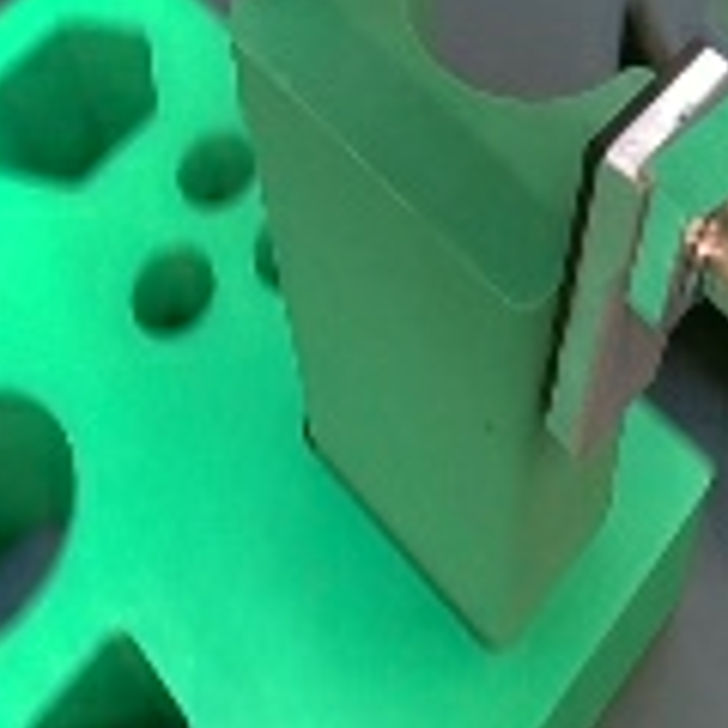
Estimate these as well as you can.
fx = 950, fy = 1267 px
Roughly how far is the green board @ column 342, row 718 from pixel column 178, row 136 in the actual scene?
~136mm
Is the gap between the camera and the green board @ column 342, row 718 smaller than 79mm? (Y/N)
N
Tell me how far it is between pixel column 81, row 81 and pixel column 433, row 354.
~208mm
